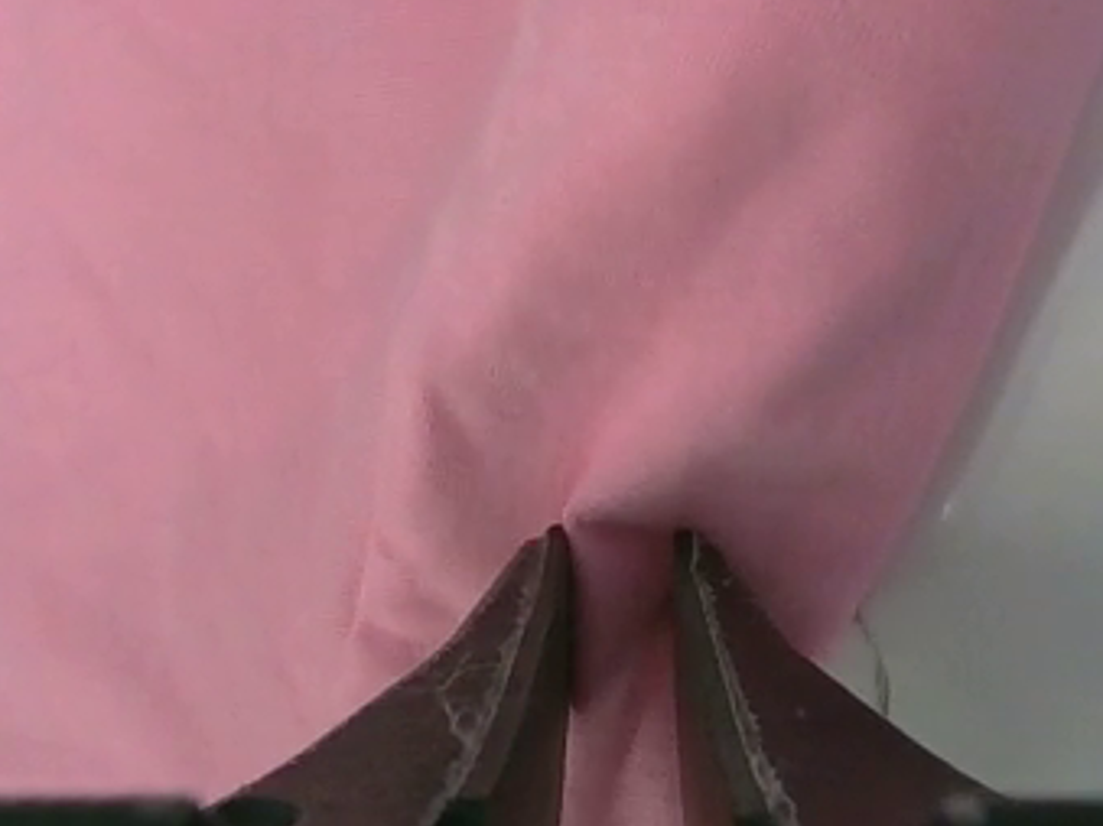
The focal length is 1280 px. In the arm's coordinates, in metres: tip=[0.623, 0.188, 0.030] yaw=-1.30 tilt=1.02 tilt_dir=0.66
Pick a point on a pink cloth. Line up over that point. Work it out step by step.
Pink cloth: pixel (349, 177)
Where the gripper would land: (620, 570)
Offset right in the image ≈ -0.052 m
Offset up in the image ≈ 0.054 m
Image right, in the arm's axes = (cos(yaw), sin(yaw)) = (cos(-1.30), sin(-1.30)) = (0.267, -0.964)
Image up, in the arm's axes = (-sin(yaw), cos(yaw)) = (0.964, 0.267)
Move = offset right · image right + offset up · image up = -0.052 · (0.267, -0.964) + 0.054 · (0.964, 0.267) = (0.038, 0.065) m
Goal = tip + move = (0.623, 0.188) + (0.038, 0.065) = (0.661, 0.253) m
Length of the move = √(0.038² + 0.065²) = 0.075 m
Already lined up (within 0.02 m)? 0.075 ≥ 0.02, so no
